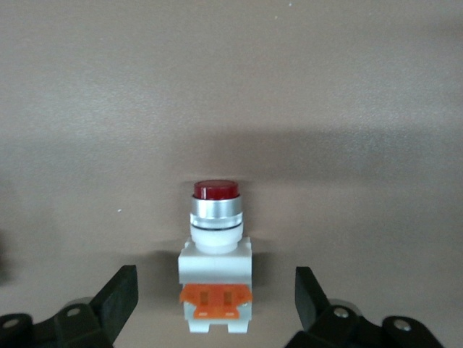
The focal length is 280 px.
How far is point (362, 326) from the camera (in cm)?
10.3
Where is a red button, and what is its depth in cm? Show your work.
Pixel: (214, 190)
Opposite edges: (194, 189), (238, 189)
Size in the image = 238 - 194 = 44 px
Physical size ≈ 2.3 cm
Depth = focal length * physical size / size in the image = 280 * 2.3 / 44 = 14.6 cm
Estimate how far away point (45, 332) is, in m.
0.102
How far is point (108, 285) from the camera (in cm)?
12.8
